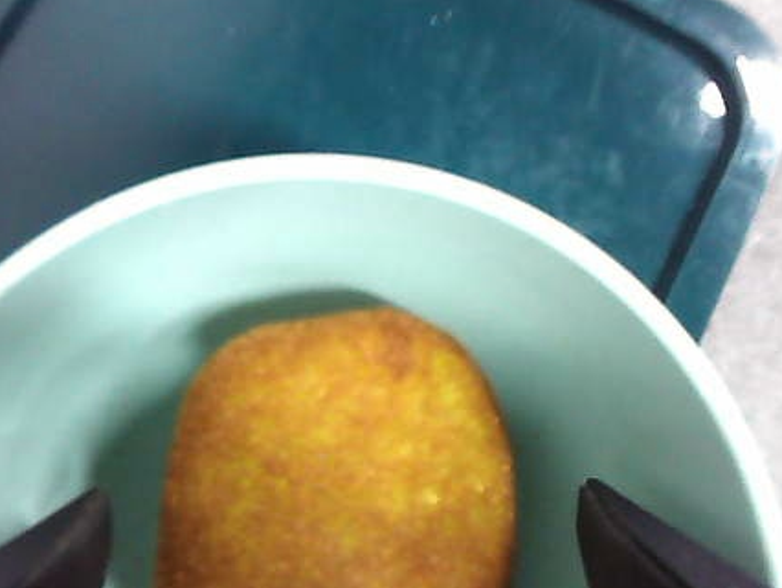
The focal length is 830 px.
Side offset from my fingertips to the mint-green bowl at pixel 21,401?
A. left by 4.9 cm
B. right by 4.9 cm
A
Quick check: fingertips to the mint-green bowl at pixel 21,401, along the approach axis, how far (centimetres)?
0.6 cm.
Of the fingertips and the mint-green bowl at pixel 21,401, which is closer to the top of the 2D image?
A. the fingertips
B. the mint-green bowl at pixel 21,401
B
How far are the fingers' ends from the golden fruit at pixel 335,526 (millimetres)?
7 mm.
